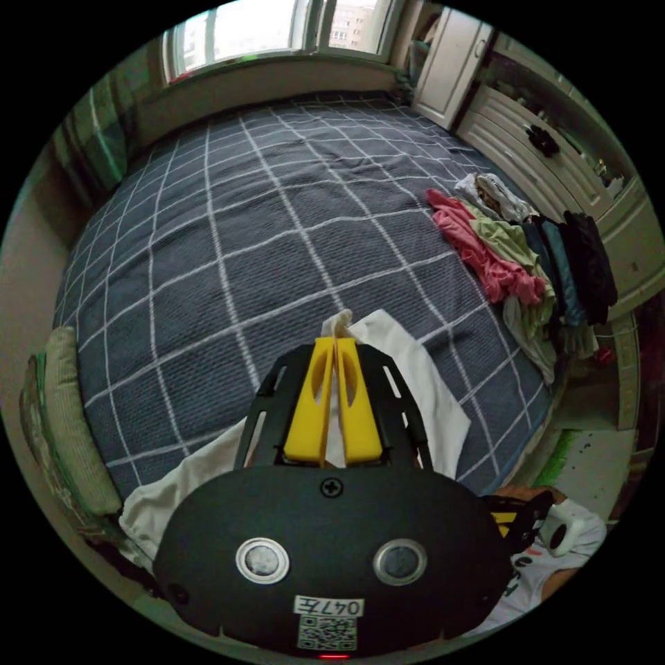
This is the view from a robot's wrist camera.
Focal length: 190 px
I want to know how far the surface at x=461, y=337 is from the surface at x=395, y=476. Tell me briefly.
Going straight from the surface at x=461, y=337 to the surface at x=395, y=476 covers 43.8 centimeters.
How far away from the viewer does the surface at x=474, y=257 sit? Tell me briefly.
From the viewpoint of this photo, the surface at x=474, y=257 is 42.0 centimeters away.
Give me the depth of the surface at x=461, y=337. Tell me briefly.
The surface at x=461, y=337 sits 39.0 centimeters from the camera.
